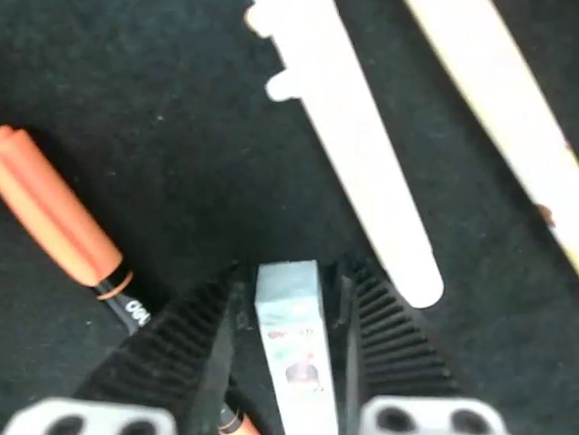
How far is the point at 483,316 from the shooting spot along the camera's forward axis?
0.410 feet

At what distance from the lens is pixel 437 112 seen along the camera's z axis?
9.5 cm

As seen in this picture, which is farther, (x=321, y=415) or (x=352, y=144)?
(x=321, y=415)

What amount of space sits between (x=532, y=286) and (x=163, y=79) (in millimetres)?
105

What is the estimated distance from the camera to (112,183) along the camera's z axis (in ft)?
0.358

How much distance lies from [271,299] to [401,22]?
0.068 meters

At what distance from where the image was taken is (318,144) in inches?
3.96

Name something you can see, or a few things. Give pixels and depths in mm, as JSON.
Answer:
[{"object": "orange pen", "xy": [53, 214], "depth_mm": 103}, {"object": "cream pen", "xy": [502, 91], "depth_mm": 84}, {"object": "white pen", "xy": [347, 170], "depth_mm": 94}, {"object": "small white eraser", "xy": [292, 362], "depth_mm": 120}]

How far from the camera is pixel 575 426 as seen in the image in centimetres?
14.8

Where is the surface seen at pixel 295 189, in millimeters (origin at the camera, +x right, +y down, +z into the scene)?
(1, -7, 107)

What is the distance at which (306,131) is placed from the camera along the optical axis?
0.325 ft

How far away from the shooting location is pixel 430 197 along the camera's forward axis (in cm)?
10.6

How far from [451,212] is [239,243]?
5.4 centimetres

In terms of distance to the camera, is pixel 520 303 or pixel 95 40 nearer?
pixel 95 40

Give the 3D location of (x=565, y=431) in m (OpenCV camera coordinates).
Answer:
(0.093, 0.072, 0.150)

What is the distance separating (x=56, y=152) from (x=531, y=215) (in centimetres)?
11.4

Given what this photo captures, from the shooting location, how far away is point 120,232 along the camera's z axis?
0.117m
